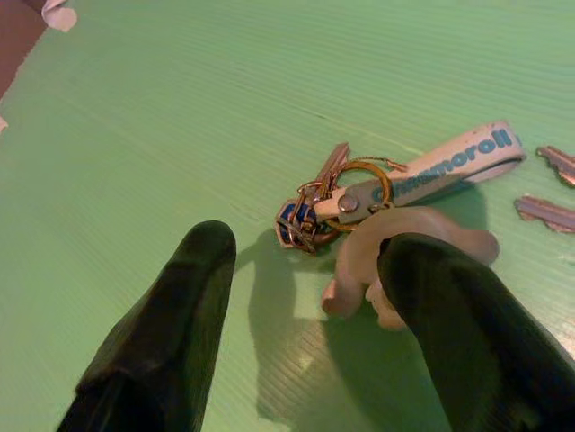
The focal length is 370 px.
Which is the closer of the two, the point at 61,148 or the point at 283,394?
the point at 283,394

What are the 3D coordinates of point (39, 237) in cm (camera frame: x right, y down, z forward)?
(-16.2, 1.3, 23.5)

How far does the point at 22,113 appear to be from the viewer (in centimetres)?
28.5

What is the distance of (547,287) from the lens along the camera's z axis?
0.373ft

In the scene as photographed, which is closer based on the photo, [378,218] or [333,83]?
[378,218]

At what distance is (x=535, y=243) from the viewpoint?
118 millimetres

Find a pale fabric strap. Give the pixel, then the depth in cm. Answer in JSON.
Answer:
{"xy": [430, 167], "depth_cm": 12.3}

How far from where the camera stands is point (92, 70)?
0.257 m

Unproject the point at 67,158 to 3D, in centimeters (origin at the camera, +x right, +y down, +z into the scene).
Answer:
(-15.0, -3.9, 24.4)

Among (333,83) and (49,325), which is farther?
(49,325)

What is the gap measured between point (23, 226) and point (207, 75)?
0.537 feet

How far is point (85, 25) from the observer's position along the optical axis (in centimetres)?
27.4

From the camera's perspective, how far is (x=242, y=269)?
5.99 inches

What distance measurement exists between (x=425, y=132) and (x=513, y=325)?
0.323ft

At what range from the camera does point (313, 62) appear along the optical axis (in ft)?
0.576

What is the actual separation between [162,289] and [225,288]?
0.027m

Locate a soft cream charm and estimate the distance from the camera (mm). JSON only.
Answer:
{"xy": [361, 247], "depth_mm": 113}

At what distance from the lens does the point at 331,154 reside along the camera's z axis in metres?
0.148

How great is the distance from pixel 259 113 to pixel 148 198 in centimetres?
7.6
